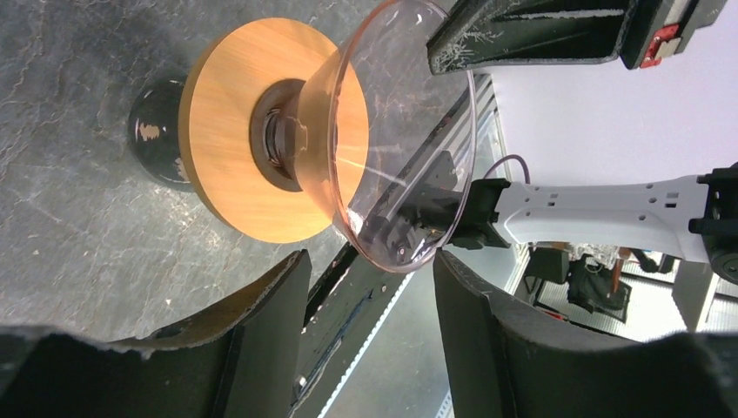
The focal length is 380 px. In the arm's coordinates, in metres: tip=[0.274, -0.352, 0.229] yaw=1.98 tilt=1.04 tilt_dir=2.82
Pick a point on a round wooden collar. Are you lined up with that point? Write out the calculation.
Round wooden collar: pixel (275, 50)
Where the gripper would land if it went straight down: (261, 227)
Offset right in the picture ≈ 0.011 m
Offset up in the picture ≈ 0.090 m
Picture right, in the arm's axes = (cos(yaw), sin(yaw)) = (cos(1.98), sin(1.98)) = (-0.398, 0.917)
Picture up, in the arm's axes = (-sin(yaw), cos(yaw)) = (-0.917, -0.398)
Move = offset right * picture right + offset up * picture up = 0.011 * (-0.398, 0.917) + 0.090 * (-0.917, -0.398) = (-0.087, -0.026) m
New position = tip + move = (0.274, -0.352) + (-0.087, -0.026) = (0.187, -0.378) m
Distance to move = sqrt((-0.087)^2 + (-0.026)^2) = 0.091 m
Lined up (within 0.02 m)? 0.091 >= 0.02, so no
